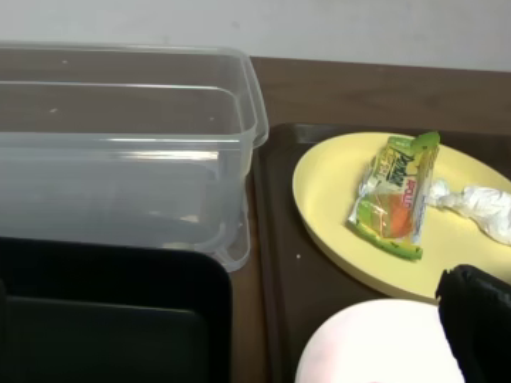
[request] Would turning the camera right swing it toward or away from the snack wrapper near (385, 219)?
[reply] Toward.
[request] Were the photo reflected across its horizontal midline, where would the snack wrapper end up, left or right?
[reply] Right.
